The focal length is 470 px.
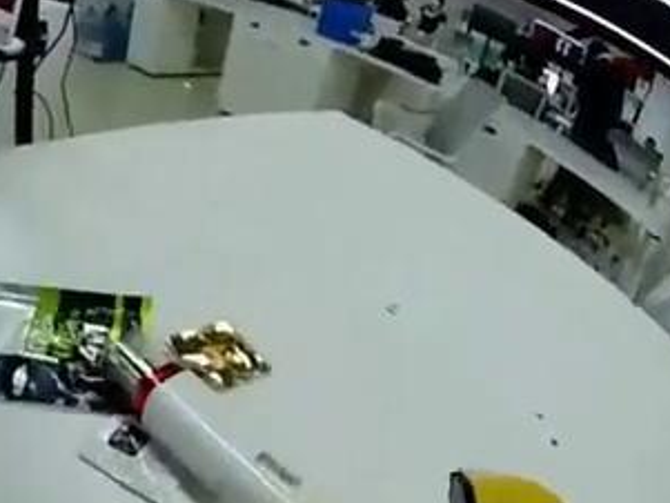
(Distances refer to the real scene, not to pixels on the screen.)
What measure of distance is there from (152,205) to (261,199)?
0.494 feet

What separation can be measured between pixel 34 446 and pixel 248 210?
39.0 cm

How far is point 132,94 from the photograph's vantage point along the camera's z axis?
9.802ft

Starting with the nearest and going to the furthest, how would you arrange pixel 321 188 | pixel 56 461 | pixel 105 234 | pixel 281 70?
pixel 56 461 < pixel 105 234 < pixel 321 188 < pixel 281 70

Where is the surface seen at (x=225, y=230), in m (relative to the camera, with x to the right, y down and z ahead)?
(-0.122, -0.024, 0.518)

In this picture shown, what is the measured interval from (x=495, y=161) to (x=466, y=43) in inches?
151.24

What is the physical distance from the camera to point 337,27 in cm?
256.7

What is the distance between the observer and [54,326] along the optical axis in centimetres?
31.0

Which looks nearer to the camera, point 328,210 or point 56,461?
point 56,461

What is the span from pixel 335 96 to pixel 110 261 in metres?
2.52

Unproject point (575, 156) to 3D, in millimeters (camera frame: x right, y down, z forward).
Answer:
(1432, -535, 2446)

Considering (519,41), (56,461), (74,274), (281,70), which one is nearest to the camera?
(56,461)

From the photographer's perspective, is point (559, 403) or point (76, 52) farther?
point (76, 52)

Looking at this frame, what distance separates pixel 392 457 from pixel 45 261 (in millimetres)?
348

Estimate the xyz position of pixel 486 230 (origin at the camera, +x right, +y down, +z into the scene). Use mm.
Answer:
(276, -39, 819)

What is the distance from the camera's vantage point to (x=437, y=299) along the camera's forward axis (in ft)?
1.83

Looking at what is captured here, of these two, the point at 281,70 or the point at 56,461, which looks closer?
the point at 56,461

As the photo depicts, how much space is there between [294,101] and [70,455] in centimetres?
265.2

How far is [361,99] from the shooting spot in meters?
2.94

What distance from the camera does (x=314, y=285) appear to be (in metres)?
0.49

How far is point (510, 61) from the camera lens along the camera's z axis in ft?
15.93

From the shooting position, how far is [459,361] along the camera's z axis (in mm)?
472

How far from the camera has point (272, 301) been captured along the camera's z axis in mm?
445
